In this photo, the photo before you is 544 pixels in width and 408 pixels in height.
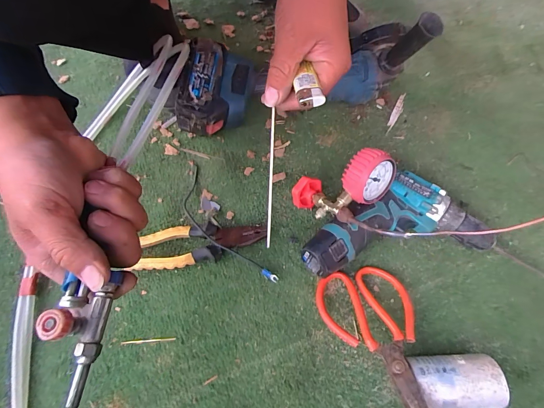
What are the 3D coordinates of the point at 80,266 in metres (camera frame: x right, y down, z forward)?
(-0.128, 0.042, 0.204)

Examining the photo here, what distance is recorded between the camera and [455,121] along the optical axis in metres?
0.518

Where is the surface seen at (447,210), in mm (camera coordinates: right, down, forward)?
(222, 9, 386)

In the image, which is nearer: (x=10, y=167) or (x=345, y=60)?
(x=10, y=167)

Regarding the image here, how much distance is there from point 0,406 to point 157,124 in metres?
0.388

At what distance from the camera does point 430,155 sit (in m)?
0.486

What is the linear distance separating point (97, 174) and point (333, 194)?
30.5 cm

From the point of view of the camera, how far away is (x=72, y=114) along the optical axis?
288 mm

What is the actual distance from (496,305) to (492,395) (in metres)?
0.120

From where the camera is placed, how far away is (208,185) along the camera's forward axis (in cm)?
42.8

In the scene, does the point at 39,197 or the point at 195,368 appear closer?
the point at 39,197

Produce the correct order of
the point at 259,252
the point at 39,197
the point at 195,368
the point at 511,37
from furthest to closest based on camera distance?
1. the point at 511,37
2. the point at 259,252
3. the point at 195,368
4. the point at 39,197

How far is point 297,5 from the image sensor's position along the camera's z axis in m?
0.259

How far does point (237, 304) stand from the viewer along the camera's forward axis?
14.01 inches

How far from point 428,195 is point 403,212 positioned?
0.038 metres

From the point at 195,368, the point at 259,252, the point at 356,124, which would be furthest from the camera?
the point at 356,124

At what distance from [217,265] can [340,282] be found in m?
0.157

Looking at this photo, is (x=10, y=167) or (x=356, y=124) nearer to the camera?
(x=10, y=167)

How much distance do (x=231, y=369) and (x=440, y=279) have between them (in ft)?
0.924

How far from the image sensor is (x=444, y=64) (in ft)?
1.856

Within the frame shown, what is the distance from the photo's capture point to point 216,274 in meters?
0.369

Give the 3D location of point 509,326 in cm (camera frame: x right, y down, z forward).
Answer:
(28.2, 14.5, 36.1)

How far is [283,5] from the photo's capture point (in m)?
0.265
